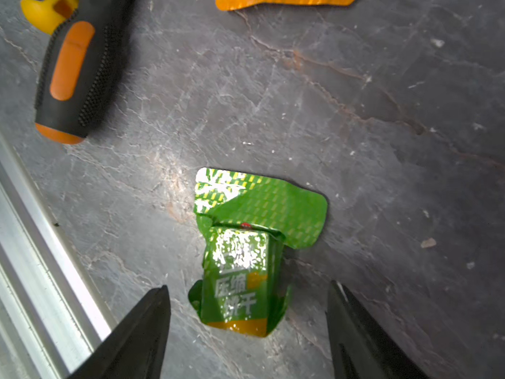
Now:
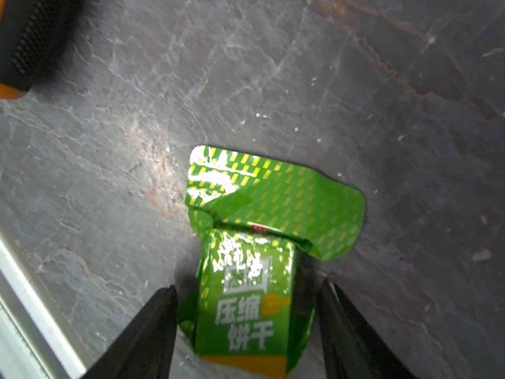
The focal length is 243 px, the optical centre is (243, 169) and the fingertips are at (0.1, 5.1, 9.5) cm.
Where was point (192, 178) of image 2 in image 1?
[198, 192]
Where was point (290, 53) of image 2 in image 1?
[265, 97]
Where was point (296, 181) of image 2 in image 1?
[273, 189]
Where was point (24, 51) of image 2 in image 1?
[85, 112]
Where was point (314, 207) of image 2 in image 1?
[286, 208]
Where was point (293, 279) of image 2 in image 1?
[268, 260]
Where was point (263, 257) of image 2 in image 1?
[247, 245]
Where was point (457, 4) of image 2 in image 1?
[385, 53]
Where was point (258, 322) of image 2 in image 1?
[245, 293]
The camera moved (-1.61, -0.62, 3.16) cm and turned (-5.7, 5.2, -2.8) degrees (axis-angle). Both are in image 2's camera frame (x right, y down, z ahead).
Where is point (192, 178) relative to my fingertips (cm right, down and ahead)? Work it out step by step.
Same point in image 1: (198, 192)
Lens distortion: small
Corrected for the turn = (198, 192) rotated by (5.7, -5.2, 2.8) degrees = (174, 165)
Shift in x = 174 - 192 = -18 px
Pixels from centre = 174 - 243 = -69 px
Depth = (focal length * move right - pixels from centre * move ahead) / shift = (243 * (-1.61) - (-69) * 3.16) / (-18) = (-391.23 - (-218.04)) / (-18) = -173.19 / (-18) = 9.6 cm
Right of the camera = (x - centre x) * depth / focal length = (192 - 243) * 9.6 / 243 = -2.0 cm
Down from the camera = (y - centre y) * depth / focal length = (178 - 169) * 9.6 / 243 = 0.4 cm
From the fingertips = (right, down, depth) - fingertips = (-2.0, 0.4, 9.6) - (0.1, 5.1, 9.5) = (-2.1, -4.7, 0.1) cm
Between the fingers? no
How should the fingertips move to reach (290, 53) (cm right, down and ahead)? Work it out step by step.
Same point in image 1: (265, 97)
Lens distortion: small
Corrected for the turn = (265, 97) rotated by (5.7, -5.2, 2.8) degrees = (247, 71)
Shift in x = 247 - 290 = -43 px
Pixels from centre = 247 - 243 = 4 px
Depth = (focal length * move right - pixels from centre * move ahead) / shift = (243 * (-1.61) - 4 * 3.16) / (-43) = (-391.23 - 12.64) / (-43) = -403.87 / (-43) = 9.4 cm
Right of the camera ~ 1.8 cm
Down from the camera ~ -4.2 cm
From the fingertips = (right, down, depth) - fingertips = (1.8, -4.2, 9.4) - (0.1, 5.1, 9.5) = (1.7, -9.3, -0.1) cm
Between the fingers? no
